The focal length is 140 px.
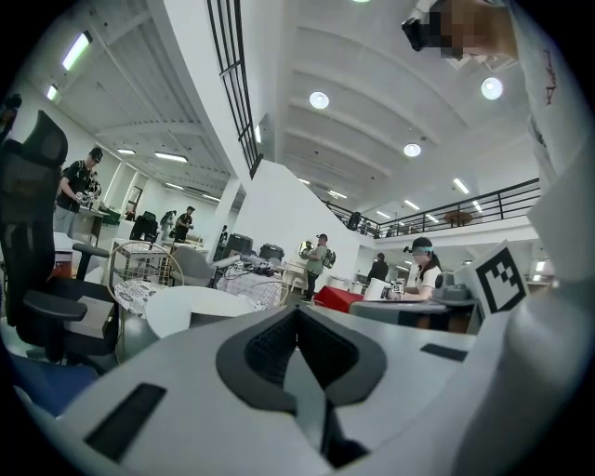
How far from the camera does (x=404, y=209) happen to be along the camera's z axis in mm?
7013

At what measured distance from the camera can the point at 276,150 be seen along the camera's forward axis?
18.162ft

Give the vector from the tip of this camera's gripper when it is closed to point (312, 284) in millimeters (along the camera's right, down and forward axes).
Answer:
(393, 1183, 3561)

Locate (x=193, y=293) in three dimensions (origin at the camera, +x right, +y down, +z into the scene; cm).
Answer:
(-52.5, 27.8, 58.7)

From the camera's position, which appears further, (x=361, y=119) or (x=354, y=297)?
(x=361, y=119)

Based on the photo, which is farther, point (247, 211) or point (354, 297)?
point (247, 211)

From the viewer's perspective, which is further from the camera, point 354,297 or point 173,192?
point 173,192

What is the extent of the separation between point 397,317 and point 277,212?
161.34 inches

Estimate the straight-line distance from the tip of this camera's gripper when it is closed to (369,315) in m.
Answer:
0.073

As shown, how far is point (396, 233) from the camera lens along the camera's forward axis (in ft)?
17.410

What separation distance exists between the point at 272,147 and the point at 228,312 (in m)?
6.515

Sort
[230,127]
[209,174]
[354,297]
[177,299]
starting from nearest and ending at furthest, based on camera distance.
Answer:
1. [177,299]
2. [354,297]
3. [230,127]
4. [209,174]

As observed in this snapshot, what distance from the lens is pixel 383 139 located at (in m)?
4.374

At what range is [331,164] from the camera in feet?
20.537

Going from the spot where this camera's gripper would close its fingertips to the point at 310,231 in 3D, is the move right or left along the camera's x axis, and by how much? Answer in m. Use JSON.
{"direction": "right", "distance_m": 0.348}

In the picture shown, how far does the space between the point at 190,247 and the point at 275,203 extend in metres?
3.253

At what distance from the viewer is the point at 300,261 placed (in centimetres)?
394.5

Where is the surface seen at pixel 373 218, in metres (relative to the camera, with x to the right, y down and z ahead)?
(4.666, -1.263, 8.055)

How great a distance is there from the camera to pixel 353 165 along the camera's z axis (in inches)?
234.46

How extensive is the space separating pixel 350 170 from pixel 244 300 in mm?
7281

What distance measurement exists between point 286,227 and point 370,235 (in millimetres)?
4210

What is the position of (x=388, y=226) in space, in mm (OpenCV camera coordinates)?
(4118, -547, 5768)

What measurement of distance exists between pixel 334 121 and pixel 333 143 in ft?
3.417

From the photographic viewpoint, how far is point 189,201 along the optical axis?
5158 mm

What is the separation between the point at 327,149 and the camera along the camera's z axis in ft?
18.338

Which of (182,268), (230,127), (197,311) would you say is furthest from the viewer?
(230,127)

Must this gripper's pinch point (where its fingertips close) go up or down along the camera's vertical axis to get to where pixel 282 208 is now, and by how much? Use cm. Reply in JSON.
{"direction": "up", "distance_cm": 93.2}
